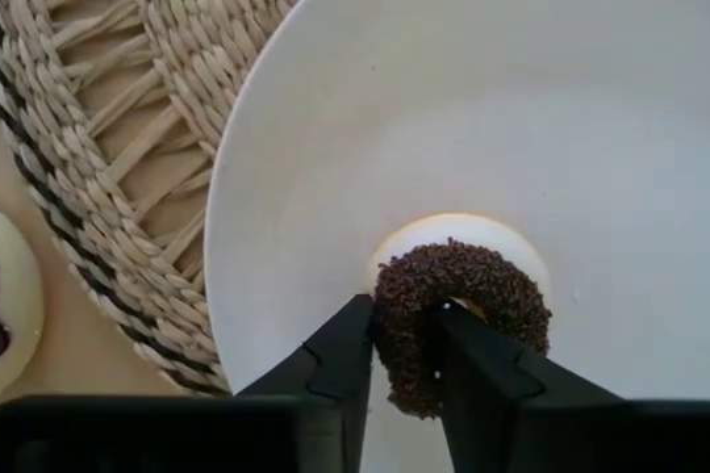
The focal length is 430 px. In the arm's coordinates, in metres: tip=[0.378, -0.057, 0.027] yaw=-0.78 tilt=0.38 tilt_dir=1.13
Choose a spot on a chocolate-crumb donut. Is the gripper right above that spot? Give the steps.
Chocolate-crumb donut: at (456, 270)
Going straight down, the gripper lands at: (402, 315)
Offset right in the image ≈ 0.013 m
Offset up in the image ≈ 0.012 m
Image right, in the arm's axes = (cos(yaw), sin(yaw)) = (cos(-0.78), sin(-0.78)) = (0.711, -0.703)
Image up, in the arm's axes = (-sin(yaw), cos(yaw)) = (0.703, 0.711)
Move = offset right × image right + offset up × image up = 0.013 × (0.711, -0.703) + 0.012 × (0.703, 0.711) = (0.018, -0.001) m
Target = tip + move = (0.378, -0.057) + (0.018, -0.001) = (0.396, -0.058) m
Length of the move = √(0.018² + (-0.001)²) = 0.018 m
Lined up (within 0.02 m)? 0.018 < 0.02, so yes
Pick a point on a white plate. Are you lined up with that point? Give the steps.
White plate: at (571, 118)
Going straight down, the gripper lands at: (402, 315)
Offset right in the image ≈ 0.048 m
Offset up in the image ≈ 0.053 m
Image right, in the arm's axes = (cos(yaw), sin(yaw)) = (cos(-0.78), sin(-0.78)) = (0.711, -0.703)
Image up, in the arm's axes = (-sin(yaw), cos(yaw)) = (0.703, 0.711)
Move = offset right × image right + offset up × image up = 0.048 × (0.711, -0.703) + 0.053 × (0.703, 0.711) = (0.071, 0.004) m
Target = tip + move = (0.378, -0.057) + (0.071, 0.004) = (0.449, -0.053) m
Length of the move = √(0.071² + 0.004²) = 0.071 m
Lined up (within 0.02 m)? 0.071 ≥ 0.02, so no
